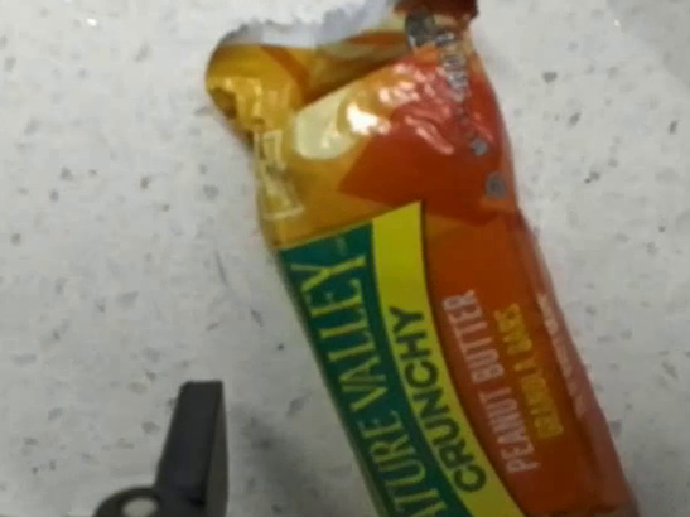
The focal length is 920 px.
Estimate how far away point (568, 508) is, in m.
0.155
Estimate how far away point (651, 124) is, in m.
0.157
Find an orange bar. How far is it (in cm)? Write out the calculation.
Location: (430, 320)
Endpoints: (317, 360), (551, 279)
Size in the image = √((551 − 317)² + (360 − 279)²) = 248 px
Real size ≈ 3.9 cm
Depth = focal length × real size / size in the image = 920 × 3.9 / 248 = 14.5 cm
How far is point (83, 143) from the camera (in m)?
0.164
